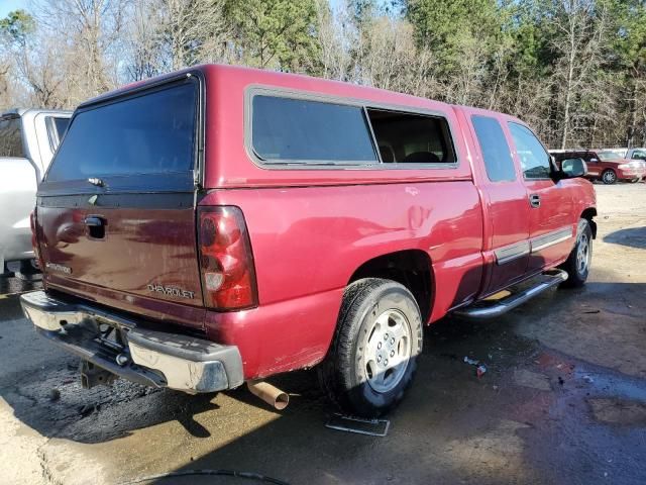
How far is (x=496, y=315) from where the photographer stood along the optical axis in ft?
13.7

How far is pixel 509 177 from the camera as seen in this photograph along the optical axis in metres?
4.59

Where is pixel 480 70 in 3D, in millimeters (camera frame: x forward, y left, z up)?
(37219, -11039, 12026)

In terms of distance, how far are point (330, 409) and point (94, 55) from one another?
20.4 metres

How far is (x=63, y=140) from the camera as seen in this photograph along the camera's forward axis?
12.1ft

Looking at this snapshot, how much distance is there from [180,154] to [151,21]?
21014 mm

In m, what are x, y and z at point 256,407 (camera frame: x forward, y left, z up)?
(3.62, 0.45, -1.12)

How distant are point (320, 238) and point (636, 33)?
4459cm

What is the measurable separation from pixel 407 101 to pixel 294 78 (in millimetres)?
1146

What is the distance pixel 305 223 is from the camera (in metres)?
2.73

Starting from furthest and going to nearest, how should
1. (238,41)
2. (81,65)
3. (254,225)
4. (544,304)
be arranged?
1. (238,41)
2. (81,65)
3. (544,304)
4. (254,225)

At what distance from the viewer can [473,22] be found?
3728 centimetres

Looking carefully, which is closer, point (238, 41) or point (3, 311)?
point (3, 311)

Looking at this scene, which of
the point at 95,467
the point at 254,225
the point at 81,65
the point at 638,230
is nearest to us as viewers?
the point at 254,225

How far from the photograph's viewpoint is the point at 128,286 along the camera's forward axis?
2.92 metres

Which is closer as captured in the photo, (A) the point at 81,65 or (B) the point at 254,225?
(B) the point at 254,225

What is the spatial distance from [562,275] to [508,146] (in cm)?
170

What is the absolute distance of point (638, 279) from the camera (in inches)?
269

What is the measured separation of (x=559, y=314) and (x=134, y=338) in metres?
4.42

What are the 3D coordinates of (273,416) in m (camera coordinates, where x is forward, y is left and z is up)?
(3.48, 0.33, -1.14)

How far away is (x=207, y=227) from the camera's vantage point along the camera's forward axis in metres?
2.46

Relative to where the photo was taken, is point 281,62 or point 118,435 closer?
point 118,435

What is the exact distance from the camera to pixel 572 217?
5.81 meters
